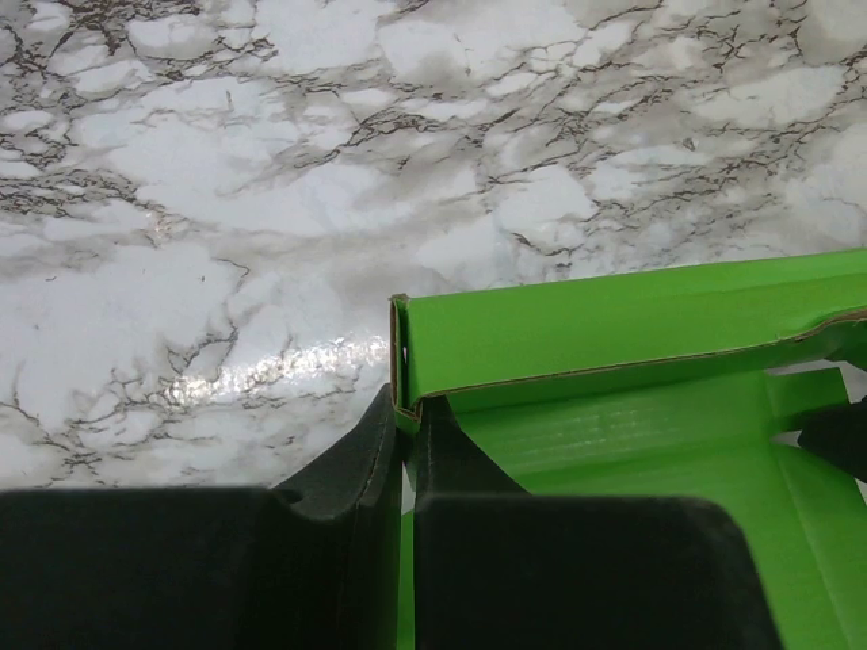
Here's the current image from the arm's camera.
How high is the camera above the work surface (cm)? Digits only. 23
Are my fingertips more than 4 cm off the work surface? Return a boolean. true
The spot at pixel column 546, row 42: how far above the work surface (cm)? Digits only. 0
